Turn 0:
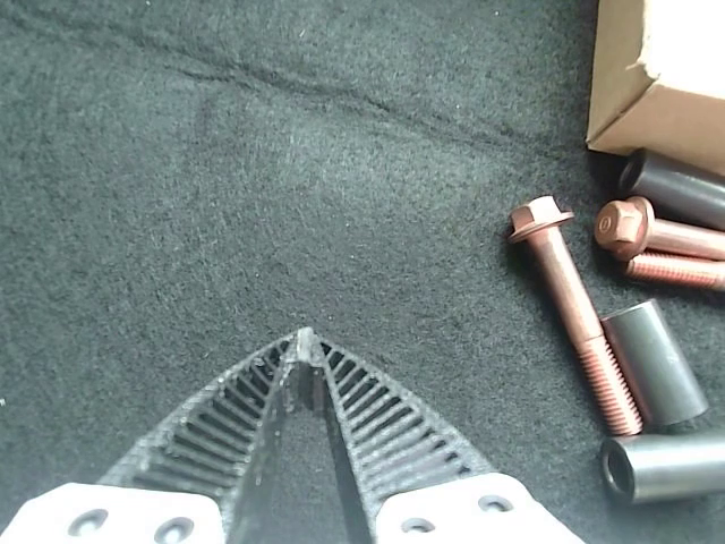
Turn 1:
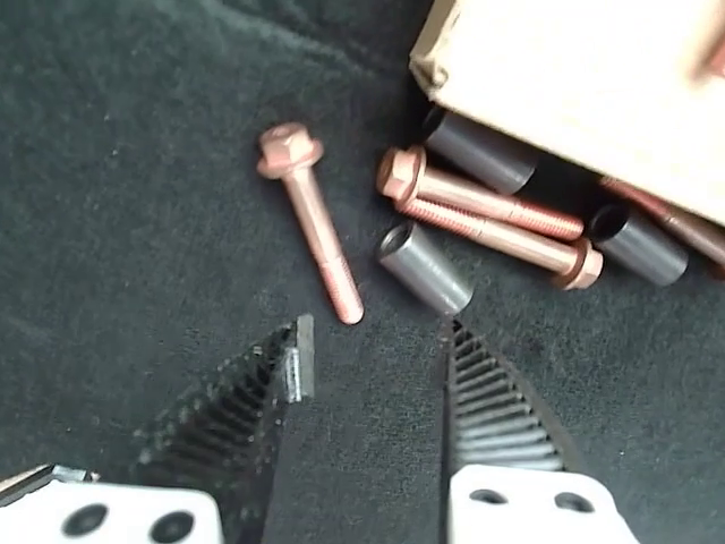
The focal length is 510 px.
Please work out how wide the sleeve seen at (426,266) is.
about 1.6 centimeters
